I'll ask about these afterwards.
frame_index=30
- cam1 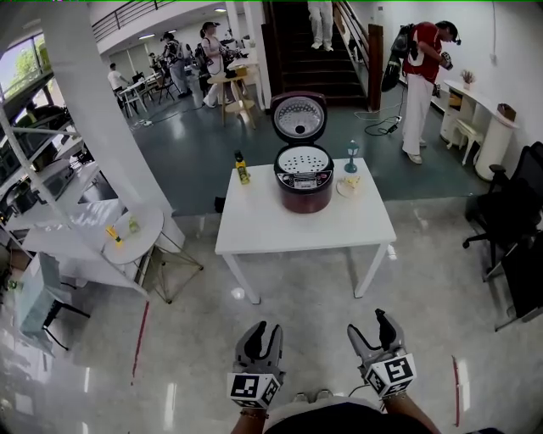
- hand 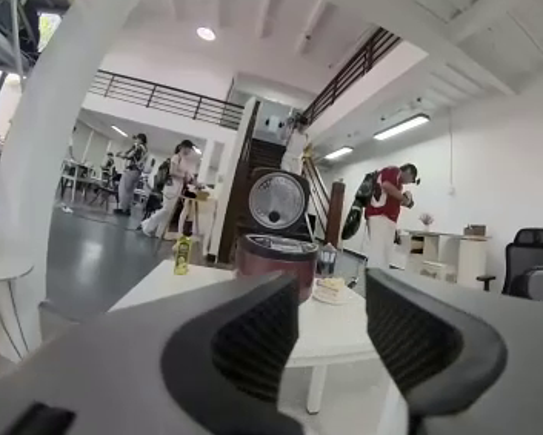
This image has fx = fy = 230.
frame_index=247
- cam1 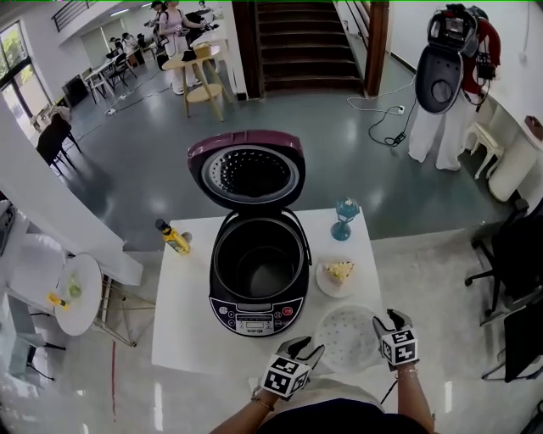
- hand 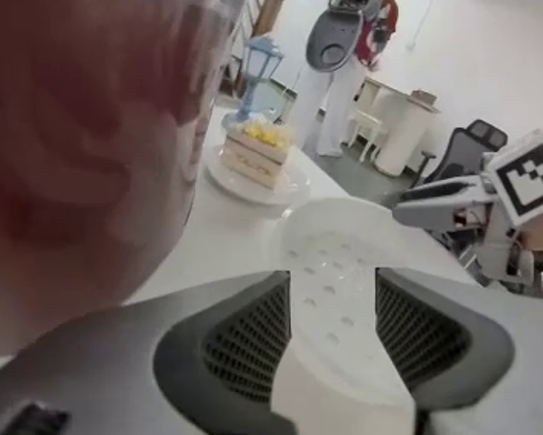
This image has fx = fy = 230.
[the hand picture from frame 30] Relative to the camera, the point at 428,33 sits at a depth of 1.15 metres.
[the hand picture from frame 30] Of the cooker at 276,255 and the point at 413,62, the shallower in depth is the cooker at 276,255.
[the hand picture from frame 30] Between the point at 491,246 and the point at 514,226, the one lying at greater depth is the point at 491,246.
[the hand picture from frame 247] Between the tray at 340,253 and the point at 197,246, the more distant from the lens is the tray at 340,253.
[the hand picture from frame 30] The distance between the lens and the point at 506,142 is 1.61 metres.
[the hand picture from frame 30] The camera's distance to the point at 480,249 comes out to 1.70 metres.
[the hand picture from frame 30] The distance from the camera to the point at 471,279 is 1.74 metres.
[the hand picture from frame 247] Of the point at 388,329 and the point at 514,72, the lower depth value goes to the point at 388,329.
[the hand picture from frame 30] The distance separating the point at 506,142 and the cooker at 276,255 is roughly 2.83 metres.
